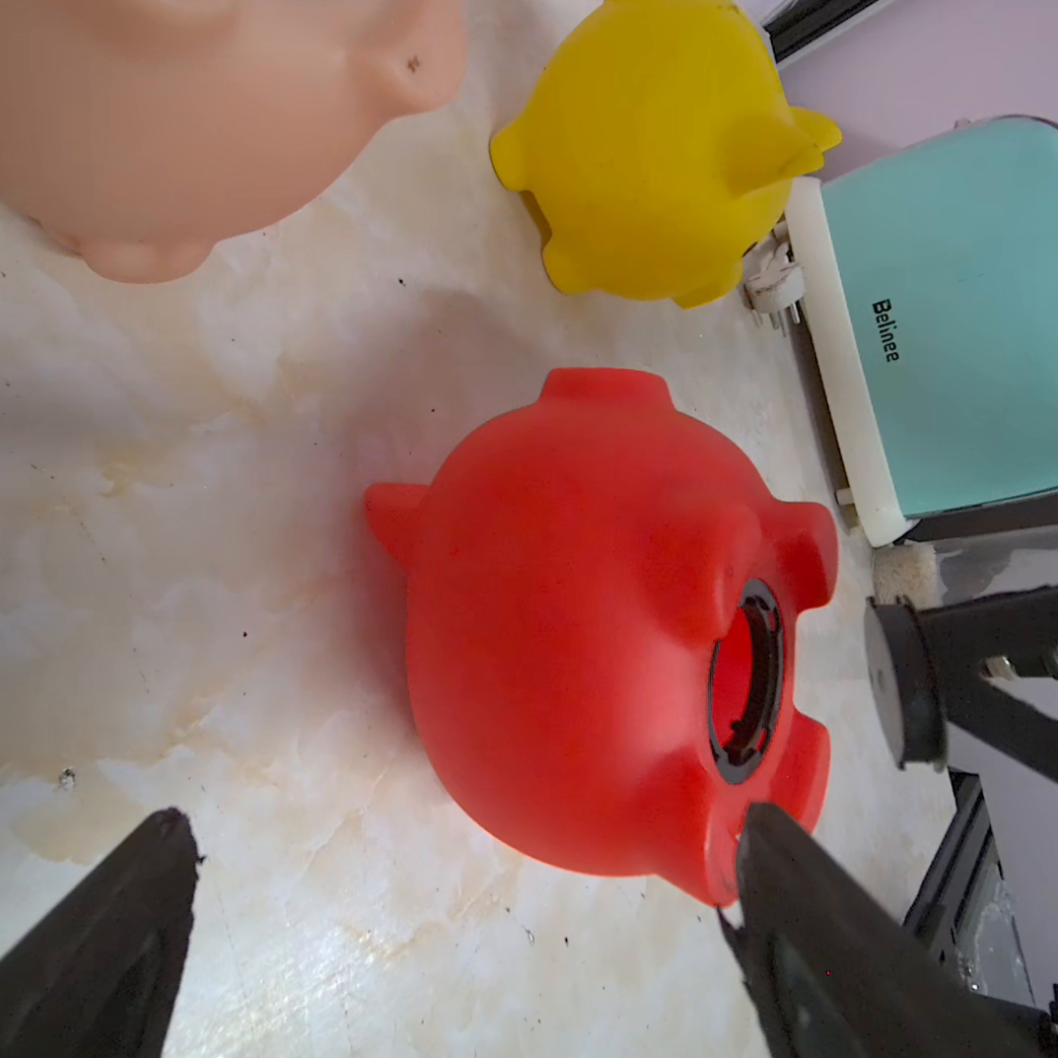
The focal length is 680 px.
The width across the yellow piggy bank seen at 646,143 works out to 0.108 metres.
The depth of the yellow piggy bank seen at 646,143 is 0.252 metres.
